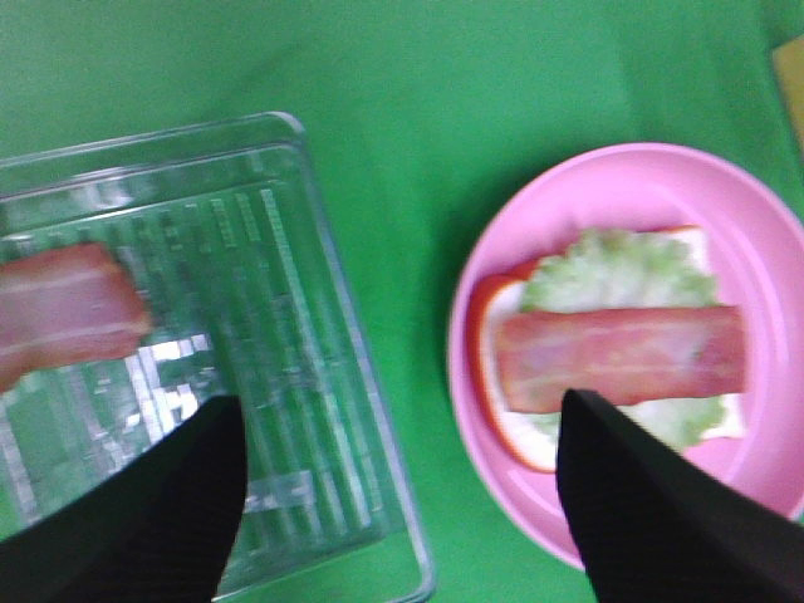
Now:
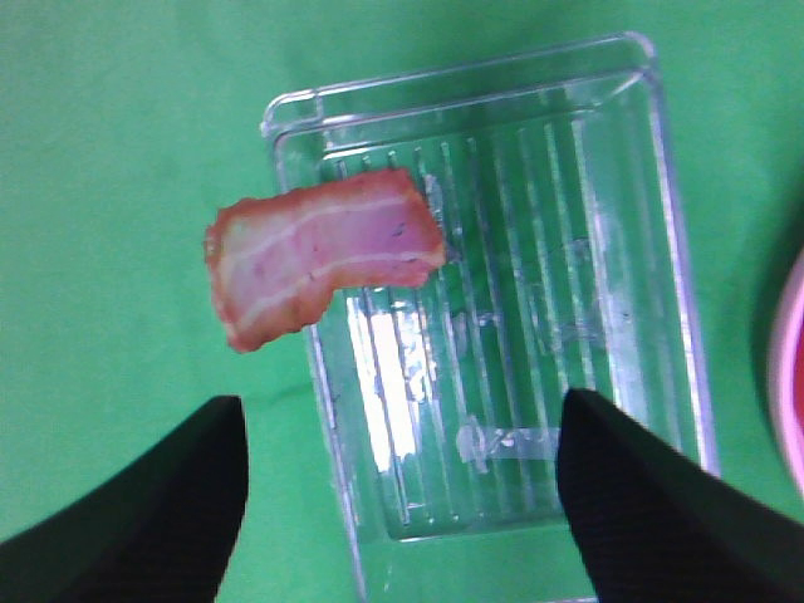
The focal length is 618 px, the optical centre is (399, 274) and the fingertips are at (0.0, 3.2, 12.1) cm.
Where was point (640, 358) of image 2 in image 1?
[353, 397]
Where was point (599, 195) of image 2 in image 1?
[295, 254]
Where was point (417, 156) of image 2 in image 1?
[112, 229]
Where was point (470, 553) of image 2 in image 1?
out of view
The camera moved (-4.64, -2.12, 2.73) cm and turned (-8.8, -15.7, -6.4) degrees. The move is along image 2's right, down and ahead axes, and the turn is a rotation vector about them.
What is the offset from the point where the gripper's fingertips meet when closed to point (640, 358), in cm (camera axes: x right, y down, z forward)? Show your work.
In image 1: (353, 397)
Lens distortion: small
Without the rotation = (353, 397) rotated by (8.8, 15.7, 6.4) degrees = (515, 305)
Parallax in x = 515 − 640 = -125 px
Pixels from centre = 515 − 399 = 116 px
Depth = (focal length × move right − pixels from centre × move ahead) ÷ parallax = (618 × (-4.64) − 116 × 2.73) ÷ (-125) = (-2867.52 − 316.68) ÷ (-125) = -3184.2 ÷ (-125) = 25.5 cm
Right of the camera = (x − centre x) × depth ÷ focal length = (640 − 399) × 25.5 ÷ 618 = 9.9 cm
Down from the camera = (y − centre y) × depth ÷ focal length = (358 − 274) × 25.5 ÷ 618 = 3.5 cm
From the fingertips = (right, down, depth) − fingertips = (9.9, 3.5, 25.5) − (0.0, 3.2, 12.1) = (9.9, 0.3, 13.4) cm
If I closed now, would that point be between the fingertips? no
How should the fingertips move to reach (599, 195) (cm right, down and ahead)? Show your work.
In image 1: (295, 254)
Lens distortion: small
Without the rotation = (295, 254) rotated by (8.8, 15.7, 6.4) degrees = (474, 156)
Parallax in x = 474 − 599 = -125 px
Pixels from centre = 474 − 399 = 75 px
Depth = (focal length × move right − pixels from centre × move ahead) ÷ parallax = (618 × (-4.64) − 75 × 2.73) ÷ (-125) = (-2867.52 − 204.75) ÷ (-125) = -3072.27 ÷ (-125) = 24.6 cm
Right of the camera = (x − centre x) × depth ÷ focal length = (599 − 399) × 24.6 ÷ 618 = 8.0 cm
Down from the camera = (y − centre y) × depth ÷ focal length = (195 − 274) × 24.6 ÷ 618 = -3.1 cm
From the fingertips = (right, down, depth) − fingertips = (8.0, -3.1, 24.6) − (0.0, 3.2, 12.1) = (8.0, -6.3, 12.5) cm
If I closed now, would that point be between the fingertips? no
